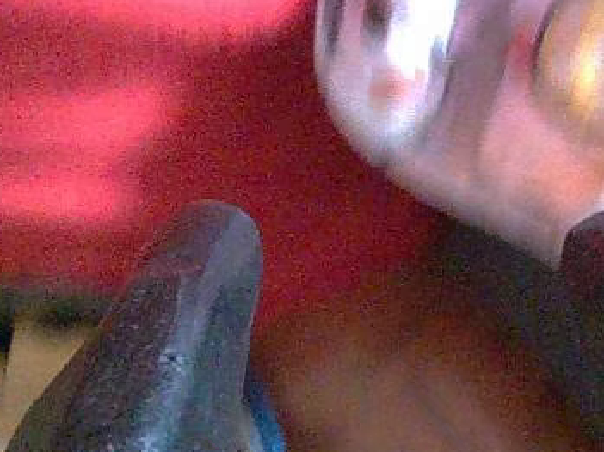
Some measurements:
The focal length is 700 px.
Question: farther from camera: the spot at x=511, y=7 than the spot at x=240, y=238?
Answer: Yep

Question: depth from camera for the spot at x=95, y=169
Answer in millimetres.
Answer: 354

Question: How far does the spot at x=112, y=105 sit from the spot at x=511, y=7? Answer in millimetres.
Answer: 193

Question: Please report the distance between the lens and the spot at x=112, y=105. Answer in millimetres.
Answer: 315

Question: Could you figure out which of the spot at x=195, y=308 and the spot at x=7, y=370 is farther away?
Answer: spot at x=7, y=370

Question: From the spot at x=195, y=308, how far is the spot at x=95, y=169? Answer in millimetres.
Answer: 298

Question: Depth estimate for the spot at x=45, y=397, please. Answer in millimetres.
Answer: 66

